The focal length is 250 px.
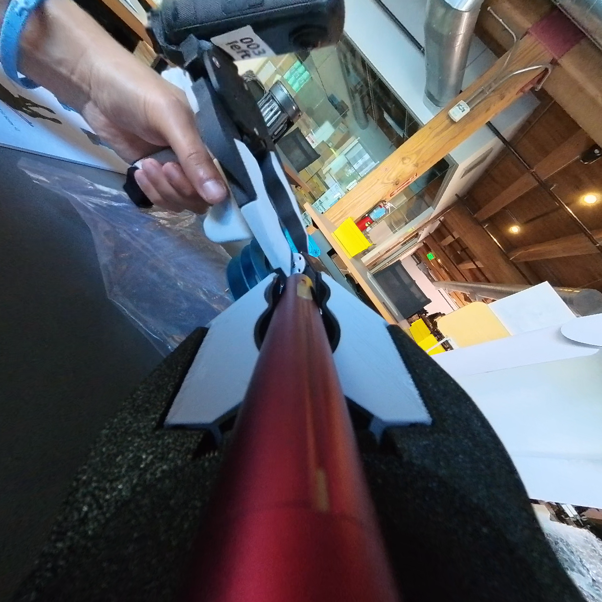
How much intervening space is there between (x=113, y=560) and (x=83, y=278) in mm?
167

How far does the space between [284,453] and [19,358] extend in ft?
0.463

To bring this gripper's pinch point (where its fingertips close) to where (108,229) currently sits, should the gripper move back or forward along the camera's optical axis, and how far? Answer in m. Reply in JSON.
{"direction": "forward", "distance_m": 0.043}

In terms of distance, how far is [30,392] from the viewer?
0.359ft

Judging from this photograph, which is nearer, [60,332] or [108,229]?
[60,332]

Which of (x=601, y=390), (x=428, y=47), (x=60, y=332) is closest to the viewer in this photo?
(x=60, y=332)

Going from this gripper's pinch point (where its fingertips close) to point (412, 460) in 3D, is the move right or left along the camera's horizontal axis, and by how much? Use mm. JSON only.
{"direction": "right", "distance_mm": 25}

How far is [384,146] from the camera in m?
4.105

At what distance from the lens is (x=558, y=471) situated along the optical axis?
49.8cm

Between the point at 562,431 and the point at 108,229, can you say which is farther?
the point at 562,431

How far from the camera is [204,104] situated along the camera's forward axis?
151 mm

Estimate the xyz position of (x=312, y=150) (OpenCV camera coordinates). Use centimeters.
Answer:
(11.0, -144.3, 242.5)

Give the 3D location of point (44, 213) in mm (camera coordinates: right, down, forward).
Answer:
(-164, -56, 162)

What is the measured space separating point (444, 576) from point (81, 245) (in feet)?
0.748

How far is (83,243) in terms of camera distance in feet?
0.561

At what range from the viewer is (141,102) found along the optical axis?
6.76 inches

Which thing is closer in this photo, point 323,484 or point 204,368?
point 323,484

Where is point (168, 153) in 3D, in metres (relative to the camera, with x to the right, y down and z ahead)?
(-0.107, -0.118, 0.203)

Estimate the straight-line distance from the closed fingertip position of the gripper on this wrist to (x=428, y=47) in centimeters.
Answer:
376.7

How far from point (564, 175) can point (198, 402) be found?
5337 millimetres

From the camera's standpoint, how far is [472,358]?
440 mm

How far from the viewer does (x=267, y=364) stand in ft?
0.216

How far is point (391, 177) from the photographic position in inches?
96.50

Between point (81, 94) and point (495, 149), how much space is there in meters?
5.387

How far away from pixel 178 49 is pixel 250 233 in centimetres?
12.4

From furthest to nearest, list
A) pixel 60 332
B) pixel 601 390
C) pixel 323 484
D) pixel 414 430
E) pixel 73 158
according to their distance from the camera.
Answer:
pixel 601 390
pixel 73 158
pixel 60 332
pixel 414 430
pixel 323 484

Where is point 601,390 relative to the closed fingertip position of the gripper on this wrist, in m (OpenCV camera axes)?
(0.493, 0.162, 0.261)
